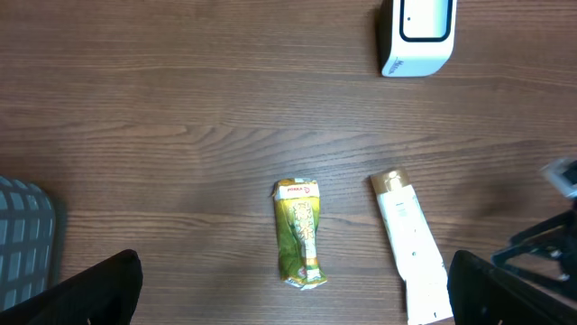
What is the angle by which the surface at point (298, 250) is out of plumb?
35 deg
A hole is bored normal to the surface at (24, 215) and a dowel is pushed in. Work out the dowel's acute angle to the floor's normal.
77 deg
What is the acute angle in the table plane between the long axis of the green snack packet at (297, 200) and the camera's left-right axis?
88 deg
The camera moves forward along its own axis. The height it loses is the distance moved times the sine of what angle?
81 deg
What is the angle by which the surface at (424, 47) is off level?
20 deg
